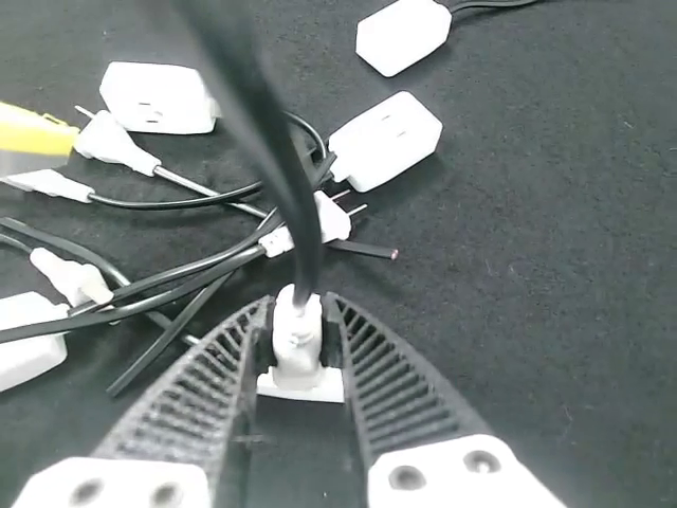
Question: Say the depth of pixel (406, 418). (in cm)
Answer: About 8.7 centimeters.

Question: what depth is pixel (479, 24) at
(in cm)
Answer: Its depth is about 28.4 centimeters.

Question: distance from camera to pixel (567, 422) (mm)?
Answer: Pixel (567, 422) sits about 183 millimeters away.

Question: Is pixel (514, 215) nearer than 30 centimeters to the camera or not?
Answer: yes

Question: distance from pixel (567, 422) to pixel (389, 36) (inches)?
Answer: The distance is about 7.7 inches.

